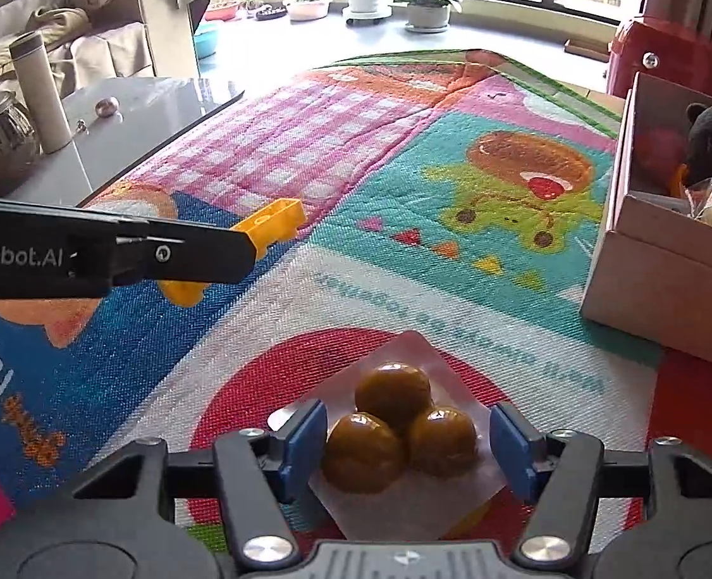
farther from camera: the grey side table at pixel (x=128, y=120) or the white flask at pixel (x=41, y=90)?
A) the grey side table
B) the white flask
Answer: A
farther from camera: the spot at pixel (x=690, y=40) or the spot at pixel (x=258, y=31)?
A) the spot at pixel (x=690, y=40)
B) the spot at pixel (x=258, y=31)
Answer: B
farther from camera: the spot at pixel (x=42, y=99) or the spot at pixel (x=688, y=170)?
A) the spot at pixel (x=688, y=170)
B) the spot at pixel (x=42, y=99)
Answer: B
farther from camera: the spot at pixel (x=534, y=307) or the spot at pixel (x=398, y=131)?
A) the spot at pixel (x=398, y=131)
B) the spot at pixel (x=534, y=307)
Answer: A
